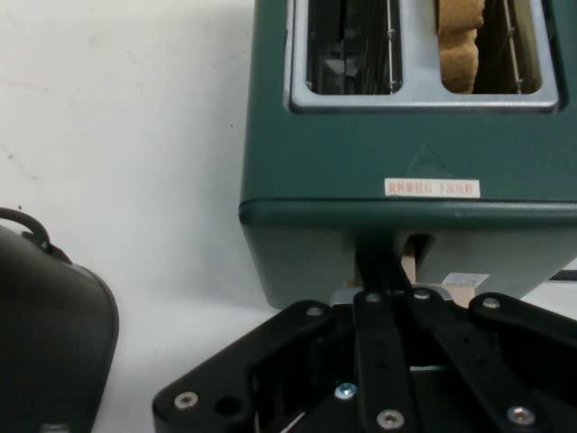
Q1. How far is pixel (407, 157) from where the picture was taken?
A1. 170mm

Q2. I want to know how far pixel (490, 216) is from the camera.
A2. 164mm

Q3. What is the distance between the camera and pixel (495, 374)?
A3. 106mm

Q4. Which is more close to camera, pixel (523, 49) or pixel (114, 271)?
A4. pixel (523, 49)

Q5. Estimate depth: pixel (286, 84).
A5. 184mm

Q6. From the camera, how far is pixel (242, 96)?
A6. 393mm

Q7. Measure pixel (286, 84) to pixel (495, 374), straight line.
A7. 115mm

